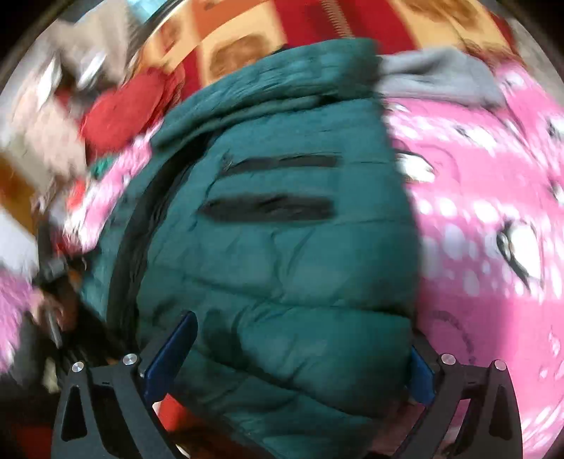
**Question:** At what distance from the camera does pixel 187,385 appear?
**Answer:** 0.094 metres

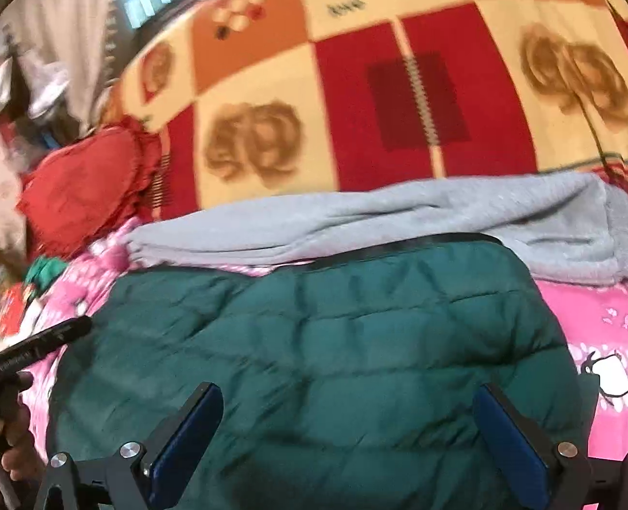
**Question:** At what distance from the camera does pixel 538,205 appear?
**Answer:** 0.254 metres

